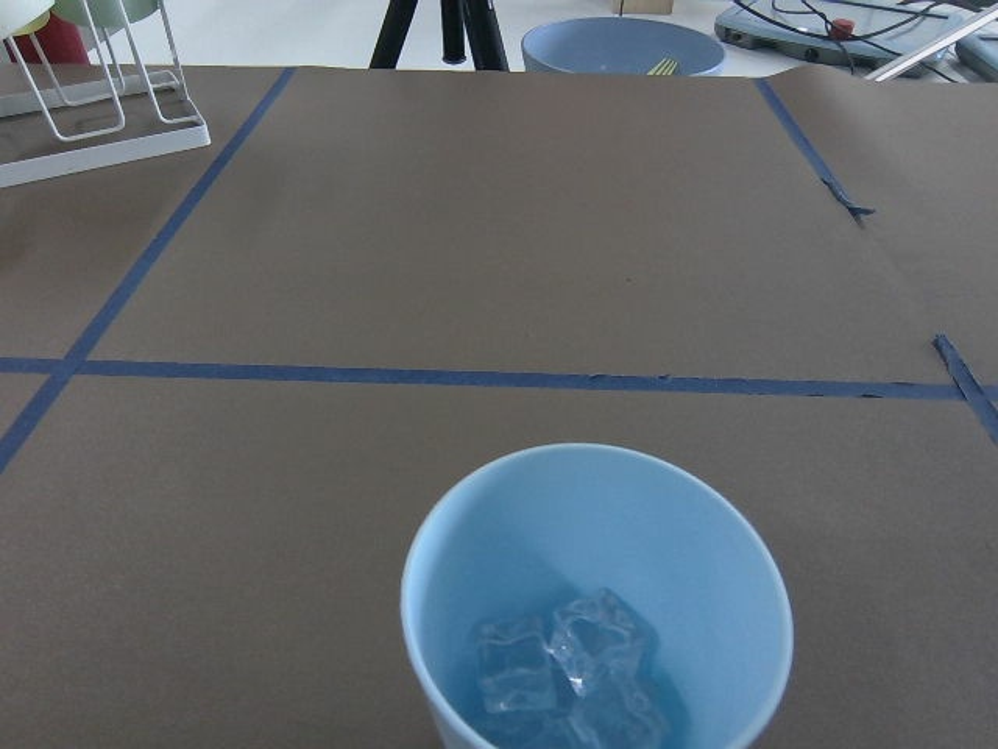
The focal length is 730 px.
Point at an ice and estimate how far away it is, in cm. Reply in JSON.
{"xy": [521, 635], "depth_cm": 20.9}
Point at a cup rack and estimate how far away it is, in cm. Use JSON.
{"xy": [84, 147], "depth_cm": 49.2}
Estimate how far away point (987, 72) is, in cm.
90.9
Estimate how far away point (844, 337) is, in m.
0.347
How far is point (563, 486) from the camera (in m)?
0.188
